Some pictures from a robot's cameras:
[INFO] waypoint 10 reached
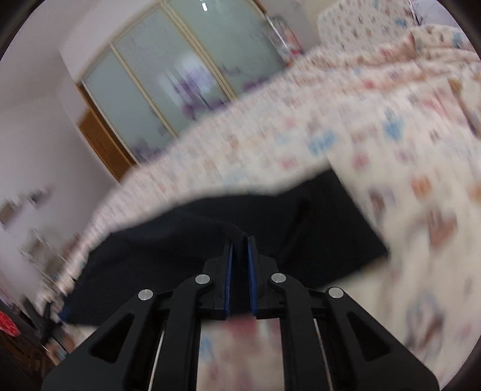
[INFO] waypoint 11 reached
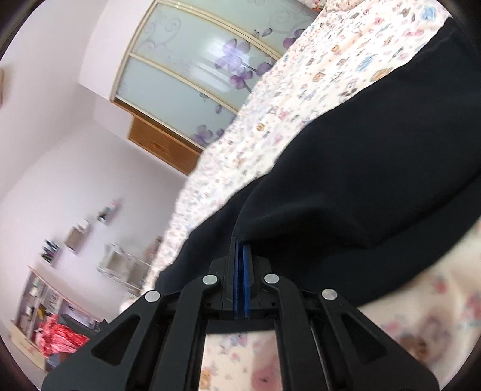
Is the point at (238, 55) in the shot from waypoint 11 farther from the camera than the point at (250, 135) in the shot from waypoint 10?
yes

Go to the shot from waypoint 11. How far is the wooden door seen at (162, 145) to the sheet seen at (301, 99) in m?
about 3.45 metres

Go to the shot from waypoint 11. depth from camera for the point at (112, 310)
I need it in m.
about 1.50 metres

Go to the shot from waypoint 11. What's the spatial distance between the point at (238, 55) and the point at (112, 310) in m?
about 3.31 metres

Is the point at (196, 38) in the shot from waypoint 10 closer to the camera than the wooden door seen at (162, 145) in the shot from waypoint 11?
yes

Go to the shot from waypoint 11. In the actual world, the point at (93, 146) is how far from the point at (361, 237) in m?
about 3.86 metres

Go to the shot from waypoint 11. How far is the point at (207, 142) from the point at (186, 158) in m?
about 1.03 metres

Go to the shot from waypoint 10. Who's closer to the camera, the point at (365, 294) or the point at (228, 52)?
the point at (365, 294)

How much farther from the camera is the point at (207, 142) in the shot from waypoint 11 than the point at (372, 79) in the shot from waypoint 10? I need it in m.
2.20 metres

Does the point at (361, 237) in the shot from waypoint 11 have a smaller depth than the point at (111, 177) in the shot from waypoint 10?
yes

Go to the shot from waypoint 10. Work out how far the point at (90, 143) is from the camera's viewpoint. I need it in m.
about 2.67 metres

